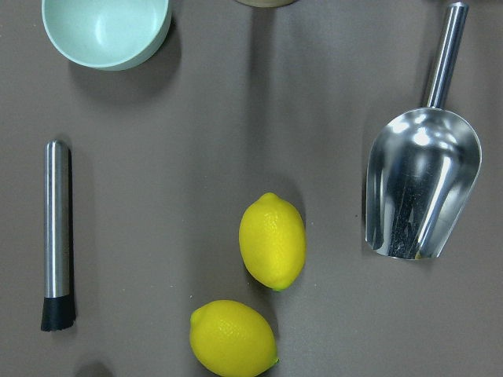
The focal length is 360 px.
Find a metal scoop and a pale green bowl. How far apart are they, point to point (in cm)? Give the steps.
Metal scoop: pixel (425, 159), depth ≈ 33.8 cm
Pale green bowl: pixel (102, 34), depth ≈ 41.3 cm
Difference in the image plane ≈ 36.3 cm
Depth difference = 41.3 − 33.8 = 7.5 cm
Distance = √(difference in the image plane² + depth difference²) = √(36.3² + 7.5²) = 37.1 cm
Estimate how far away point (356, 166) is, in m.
0.38
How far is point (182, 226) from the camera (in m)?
0.40
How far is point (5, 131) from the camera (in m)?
0.43
